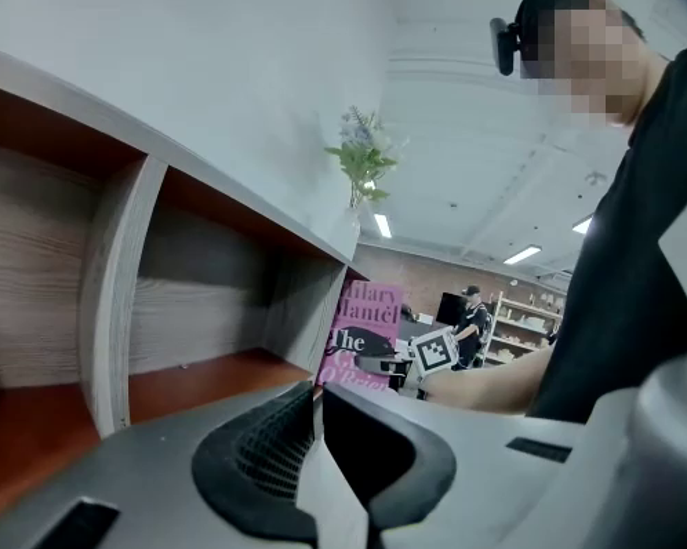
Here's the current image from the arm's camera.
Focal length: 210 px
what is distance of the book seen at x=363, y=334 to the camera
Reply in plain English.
0.436 meters from the camera.
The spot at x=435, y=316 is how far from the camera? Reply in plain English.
Close to 4.248 meters.
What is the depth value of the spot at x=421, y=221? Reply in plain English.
The spot at x=421, y=221 sits about 3.973 meters away.
